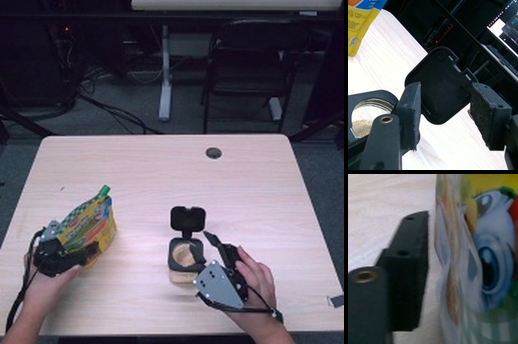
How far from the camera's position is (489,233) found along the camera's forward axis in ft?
0.20

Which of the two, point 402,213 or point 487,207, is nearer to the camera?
point 487,207

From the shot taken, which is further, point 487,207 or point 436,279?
point 436,279

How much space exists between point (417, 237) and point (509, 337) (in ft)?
0.15

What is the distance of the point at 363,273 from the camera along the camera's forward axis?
0.254 feet

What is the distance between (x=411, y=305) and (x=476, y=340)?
0.074ft

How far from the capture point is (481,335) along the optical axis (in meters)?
0.07

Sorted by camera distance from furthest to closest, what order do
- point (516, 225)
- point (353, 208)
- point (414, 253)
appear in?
point (353, 208), point (414, 253), point (516, 225)

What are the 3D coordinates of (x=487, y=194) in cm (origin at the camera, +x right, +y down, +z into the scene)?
(1.3, -1.5, 6.3)

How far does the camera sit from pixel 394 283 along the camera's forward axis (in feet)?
0.27

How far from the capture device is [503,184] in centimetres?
5.8

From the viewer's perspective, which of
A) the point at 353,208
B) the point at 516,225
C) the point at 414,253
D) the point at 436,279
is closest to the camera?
the point at 516,225

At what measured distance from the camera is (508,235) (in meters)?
0.06

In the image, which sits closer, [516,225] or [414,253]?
[516,225]

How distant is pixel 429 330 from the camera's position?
5.28 inches

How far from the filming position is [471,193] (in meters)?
0.07

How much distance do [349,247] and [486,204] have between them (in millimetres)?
106

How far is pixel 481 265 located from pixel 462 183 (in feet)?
0.08

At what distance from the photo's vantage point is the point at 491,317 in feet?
0.21

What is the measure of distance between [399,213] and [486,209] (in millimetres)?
107

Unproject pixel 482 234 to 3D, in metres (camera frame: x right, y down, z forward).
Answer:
(0.012, -0.006, 0.063)

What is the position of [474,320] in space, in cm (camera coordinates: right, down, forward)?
(1.1, 1.6, 7.2)
